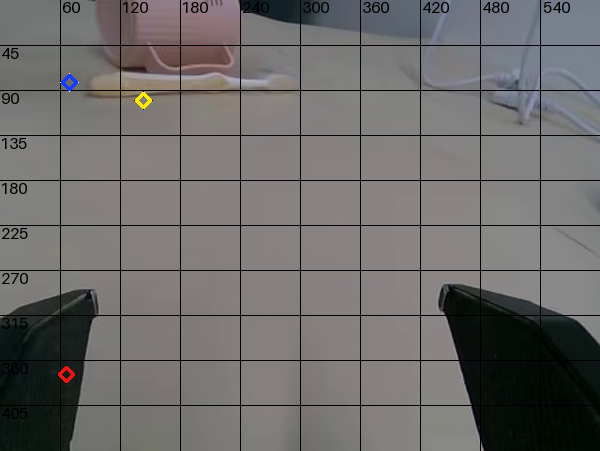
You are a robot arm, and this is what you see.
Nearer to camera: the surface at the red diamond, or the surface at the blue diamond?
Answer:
surface at the red diamond
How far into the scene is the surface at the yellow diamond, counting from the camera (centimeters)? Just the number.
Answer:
38.2
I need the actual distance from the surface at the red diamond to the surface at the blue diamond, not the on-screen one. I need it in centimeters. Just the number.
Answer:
35.2
